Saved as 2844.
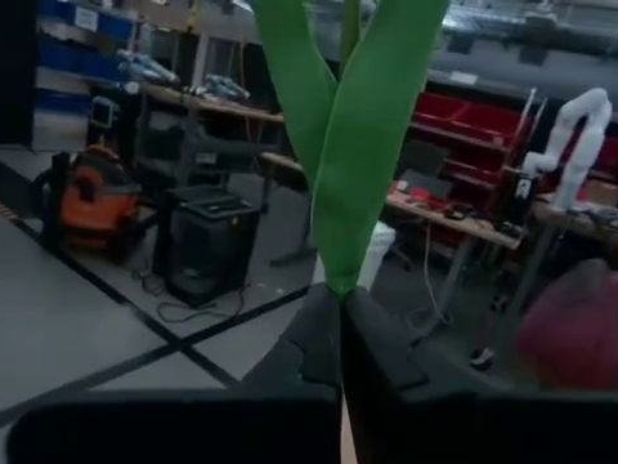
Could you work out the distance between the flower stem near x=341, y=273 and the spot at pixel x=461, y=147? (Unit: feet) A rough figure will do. About 12 feet
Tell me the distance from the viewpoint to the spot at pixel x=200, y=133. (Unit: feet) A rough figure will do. About 11 feet
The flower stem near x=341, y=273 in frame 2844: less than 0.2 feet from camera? Nope
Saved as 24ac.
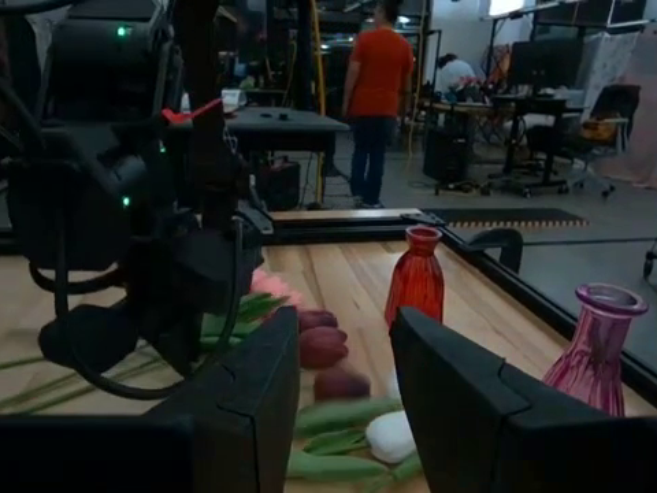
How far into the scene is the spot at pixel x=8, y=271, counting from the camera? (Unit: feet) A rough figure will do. About 2 feet
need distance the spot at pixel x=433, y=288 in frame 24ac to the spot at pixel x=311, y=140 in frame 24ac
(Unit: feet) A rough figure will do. About 2 feet
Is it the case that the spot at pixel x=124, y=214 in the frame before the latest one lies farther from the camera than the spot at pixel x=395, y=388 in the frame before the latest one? Yep
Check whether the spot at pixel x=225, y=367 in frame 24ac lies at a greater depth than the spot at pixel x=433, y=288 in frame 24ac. Nope
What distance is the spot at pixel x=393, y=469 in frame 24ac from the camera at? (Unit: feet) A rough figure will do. About 1 foot
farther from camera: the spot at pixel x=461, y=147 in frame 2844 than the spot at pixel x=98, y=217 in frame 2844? Yep
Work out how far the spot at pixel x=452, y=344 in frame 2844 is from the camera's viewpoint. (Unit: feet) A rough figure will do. About 8 feet
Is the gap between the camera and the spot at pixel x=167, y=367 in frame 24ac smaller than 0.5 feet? Nope
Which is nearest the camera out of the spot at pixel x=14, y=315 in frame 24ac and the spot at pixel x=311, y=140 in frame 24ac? The spot at pixel x=14, y=315 in frame 24ac
